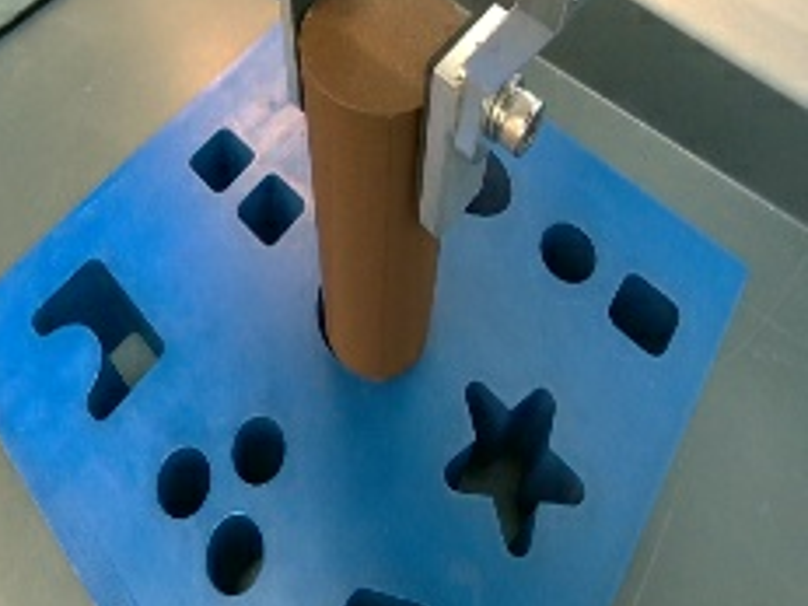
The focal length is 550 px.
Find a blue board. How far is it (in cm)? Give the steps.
Position in the image: (159, 376)
Opposite edges: (14, 269), (641, 529)
Apparent size = sqrt((641 - 14)**2 + (529 - 269)**2) = 679 px
Real size ~ 24.9 cm
Distance = focal length * real size / apparent size = 550 * 24.9 / 679 = 20.2 cm
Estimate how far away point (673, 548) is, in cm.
22.3
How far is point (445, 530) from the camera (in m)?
0.179
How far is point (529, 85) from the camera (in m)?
0.341
